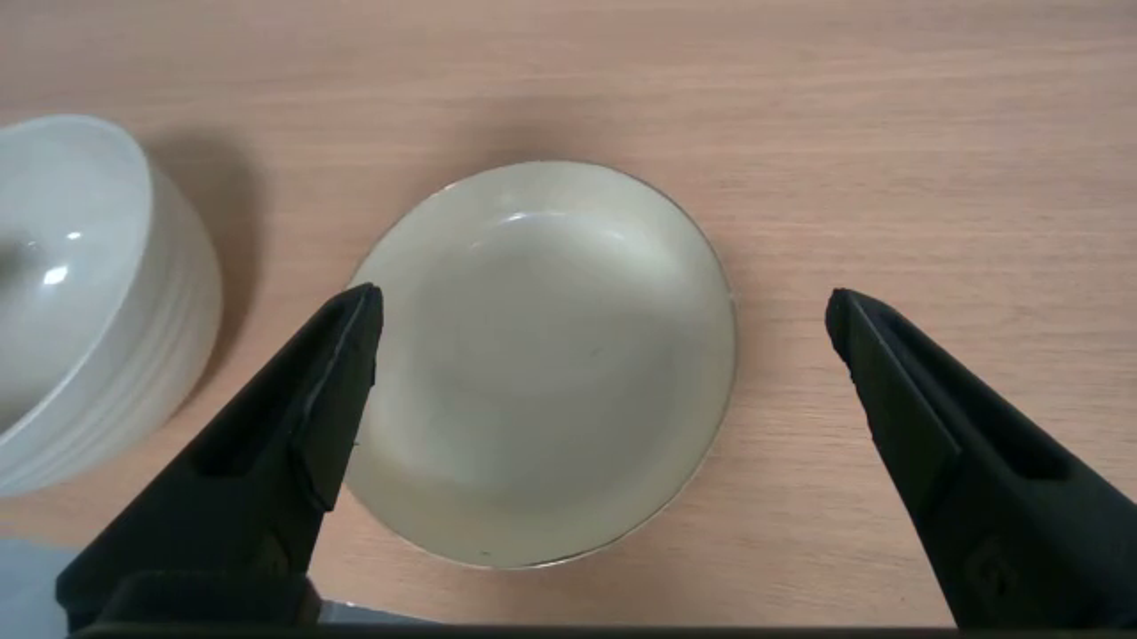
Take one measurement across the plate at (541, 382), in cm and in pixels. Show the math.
Real span ~ 15.1 cm
Edges: (537, 564), (548, 161)
Span in pixels = sqrt((548 - 537)**2 + (564 - 161)**2) = 403 px
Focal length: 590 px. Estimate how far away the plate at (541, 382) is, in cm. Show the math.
Distance = focal length * real span / span in pixels = 590 * 15.1 / 403 = 22.1 cm
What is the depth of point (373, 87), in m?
0.31
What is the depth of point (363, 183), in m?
0.29
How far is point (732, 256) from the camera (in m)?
0.22
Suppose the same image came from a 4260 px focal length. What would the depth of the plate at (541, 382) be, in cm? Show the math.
Distance = focal length * real span / span in pixels = 4260 * 15.1 / 403 = 159.6 cm
